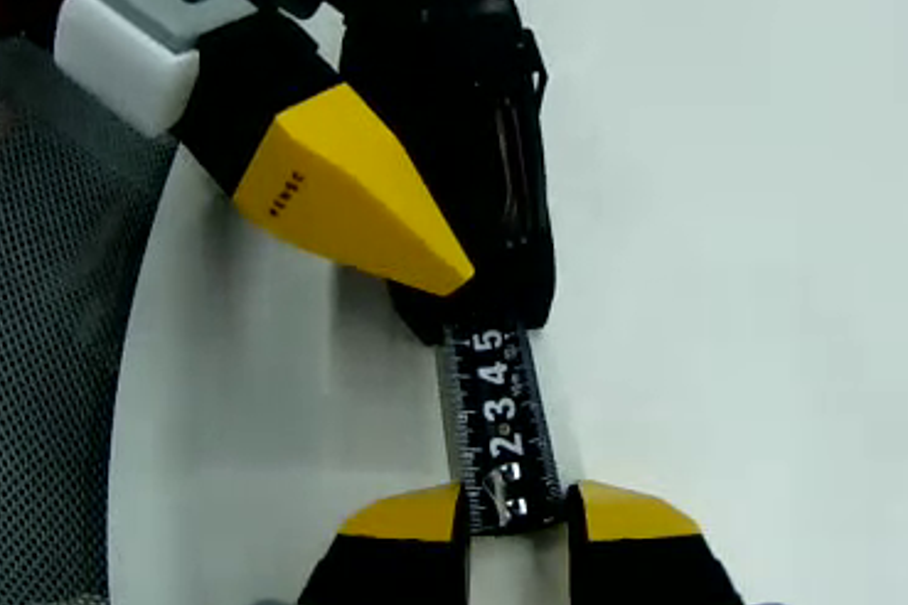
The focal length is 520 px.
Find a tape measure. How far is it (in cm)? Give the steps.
Position in the image: (495, 419)
Edge pixels: (450, 438), (546, 416)
Size in the image = sqrt((546 - 450)^2 + (438 - 416)^2) = 98 px
True size ≈ 2.4 cm
Depth = focal length * true size / size in the image = 520 * 2.4 / 98 = 12.7 cm
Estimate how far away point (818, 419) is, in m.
0.13
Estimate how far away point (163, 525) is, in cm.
12.0
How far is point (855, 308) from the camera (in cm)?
14.9
